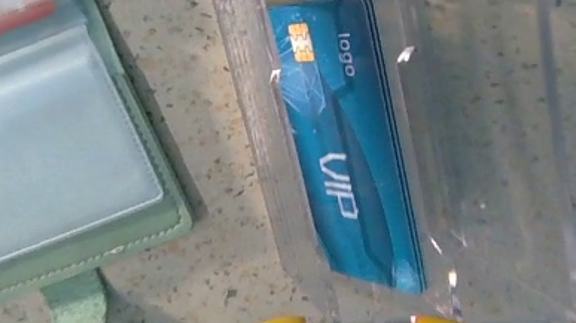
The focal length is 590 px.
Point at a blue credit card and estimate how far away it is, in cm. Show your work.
Position in the image: (335, 87)
Endpoints: (318, 0), (373, 282)
Apparent span = sqrt((373 - 318)^2 + (282 - 0)^2) = 287 px
Real span: about 8.5 cm
Distance = focal length * real span / apparent span = 590 * 8.5 / 287 = 17.5 cm
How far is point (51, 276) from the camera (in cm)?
20.0
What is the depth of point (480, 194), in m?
0.211
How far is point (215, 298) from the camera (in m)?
0.214
